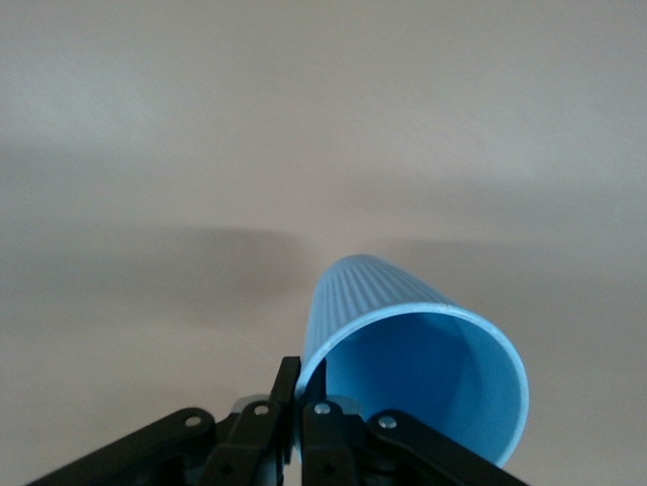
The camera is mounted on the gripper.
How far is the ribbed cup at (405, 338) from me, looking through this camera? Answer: Depth: 24.1 cm.
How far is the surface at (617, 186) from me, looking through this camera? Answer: Depth: 33.1 cm.
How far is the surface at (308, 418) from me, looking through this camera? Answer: Depth: 11.4 cm.
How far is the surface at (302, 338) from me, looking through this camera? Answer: Depth: 33.3 cm.
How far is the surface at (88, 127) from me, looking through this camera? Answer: Depth: 27.9 cm.
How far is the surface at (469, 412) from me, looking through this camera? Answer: Depth: 16.9 cm.
